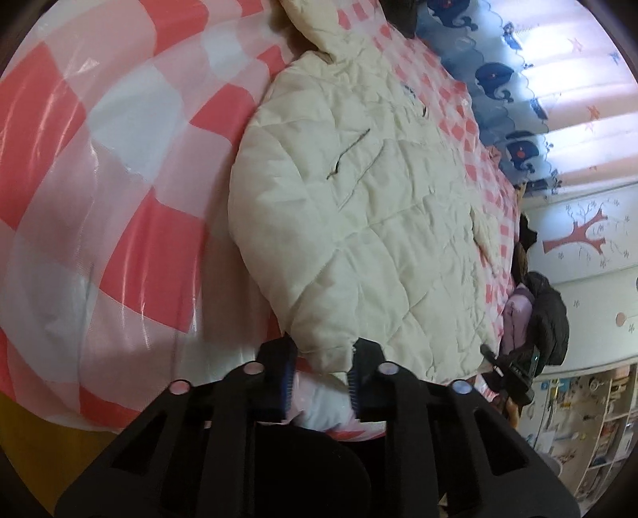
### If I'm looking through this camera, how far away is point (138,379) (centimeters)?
Roughly 9 centimeters

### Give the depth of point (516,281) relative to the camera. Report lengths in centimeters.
Roughly 101 centimeters

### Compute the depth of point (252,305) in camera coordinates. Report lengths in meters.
Roughly 0.14 meters

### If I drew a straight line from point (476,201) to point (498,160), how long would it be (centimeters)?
Roughly 91 centimeters

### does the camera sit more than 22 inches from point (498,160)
Yes

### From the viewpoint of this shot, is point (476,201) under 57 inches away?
Yes

